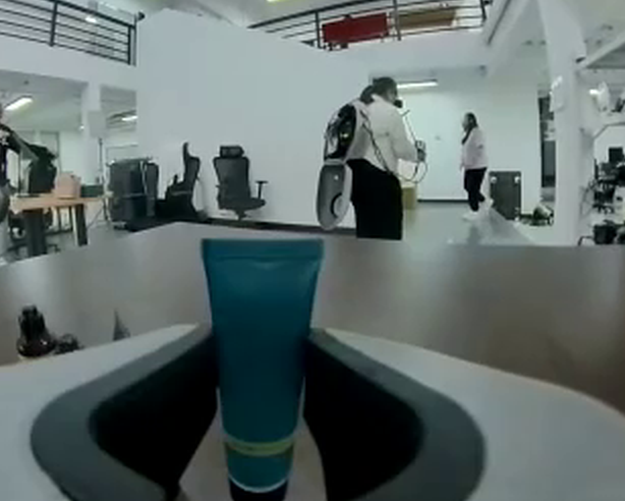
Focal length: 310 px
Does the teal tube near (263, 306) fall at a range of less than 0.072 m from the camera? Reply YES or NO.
NO
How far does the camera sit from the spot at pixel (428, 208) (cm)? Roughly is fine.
525 cm
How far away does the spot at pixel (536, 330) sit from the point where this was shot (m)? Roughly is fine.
0.31 m
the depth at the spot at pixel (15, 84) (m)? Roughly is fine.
2.78 m
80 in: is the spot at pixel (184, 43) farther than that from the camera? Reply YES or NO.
YES
